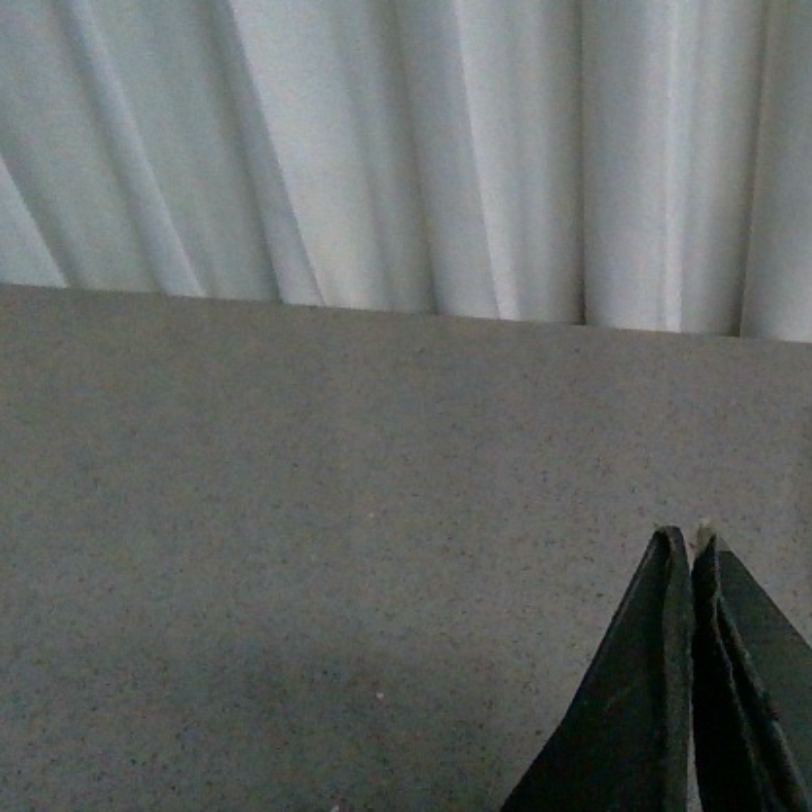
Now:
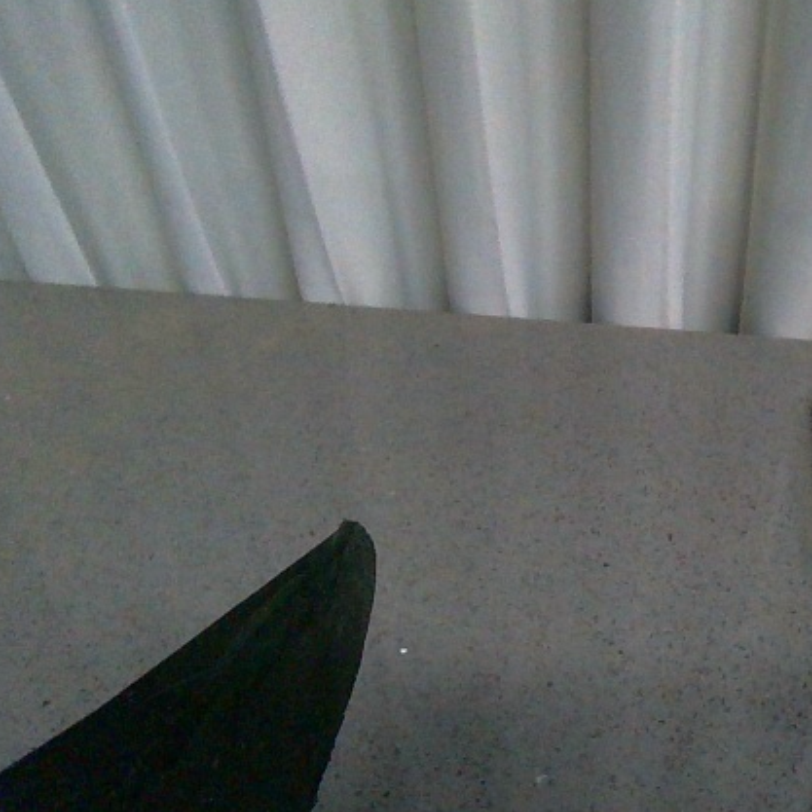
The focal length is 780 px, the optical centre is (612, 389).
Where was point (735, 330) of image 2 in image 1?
[735, 331]
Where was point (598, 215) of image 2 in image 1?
[592, 213]
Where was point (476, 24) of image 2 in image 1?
[460, 11]
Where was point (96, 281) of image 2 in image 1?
[65, 282]
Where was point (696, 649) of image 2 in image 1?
hidden
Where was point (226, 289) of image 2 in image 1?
[202, 290]
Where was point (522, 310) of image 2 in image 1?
[512, 310]
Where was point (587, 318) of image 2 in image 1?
[580, 318]
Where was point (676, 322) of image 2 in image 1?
[674, 323]
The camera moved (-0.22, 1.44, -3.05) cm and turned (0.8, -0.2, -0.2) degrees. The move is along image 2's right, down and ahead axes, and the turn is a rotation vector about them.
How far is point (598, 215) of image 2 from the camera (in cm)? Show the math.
Match in image 1: (592, 213)
Lens distortion: small
Corrected for the turn = (592, 213) rotated by (-0.8, 0.2, 0.2) degrees = (595, 224)
Disparity in y = 224 - 215 = 9 px, too small to triangulate
Estimated depth ≈ 63.0 cm
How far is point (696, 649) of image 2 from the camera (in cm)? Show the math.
Match in image 1: hidden, so can't triangulate
Estimated depth ≈ 37.7 cm
